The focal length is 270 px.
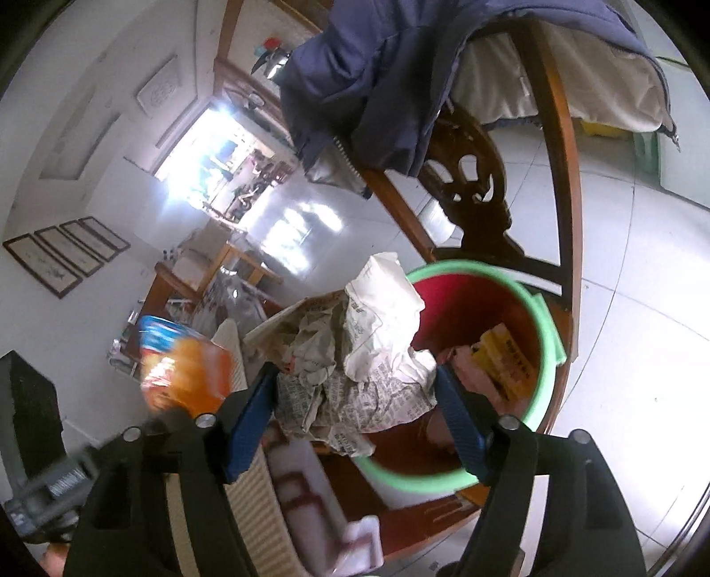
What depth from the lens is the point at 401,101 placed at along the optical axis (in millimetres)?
261

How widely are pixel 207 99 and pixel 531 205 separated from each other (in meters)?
5.582

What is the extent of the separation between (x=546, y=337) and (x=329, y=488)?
0.243m

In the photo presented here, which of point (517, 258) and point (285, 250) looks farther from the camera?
point (285, 250)

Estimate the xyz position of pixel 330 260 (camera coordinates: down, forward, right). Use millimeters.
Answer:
(-279, 1935, -179)

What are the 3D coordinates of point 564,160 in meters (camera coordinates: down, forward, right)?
(-0.157, 0.208, 0.235)

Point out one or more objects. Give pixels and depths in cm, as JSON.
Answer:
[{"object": "carved wooden chair", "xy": [470, 187], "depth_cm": 37.7}, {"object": "dark blue jacket", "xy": [391, 75], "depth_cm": 22.6}, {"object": "crumpled newspaper wad", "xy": [355, 350], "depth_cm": 10.2}]

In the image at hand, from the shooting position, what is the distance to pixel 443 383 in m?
0.098

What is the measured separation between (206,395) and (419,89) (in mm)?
352

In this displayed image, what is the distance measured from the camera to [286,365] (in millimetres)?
109

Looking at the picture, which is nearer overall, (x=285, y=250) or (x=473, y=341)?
(x=473, y=341)

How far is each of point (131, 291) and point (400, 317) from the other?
2591 mm

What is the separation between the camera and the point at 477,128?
11.15 inches

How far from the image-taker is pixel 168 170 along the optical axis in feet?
12.313

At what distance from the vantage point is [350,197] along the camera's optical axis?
7.452 feet

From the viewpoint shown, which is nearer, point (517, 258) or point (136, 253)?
point (517, 258)

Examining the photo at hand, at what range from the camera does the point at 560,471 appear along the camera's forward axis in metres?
0.049

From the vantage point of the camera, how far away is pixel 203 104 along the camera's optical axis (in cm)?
359.6
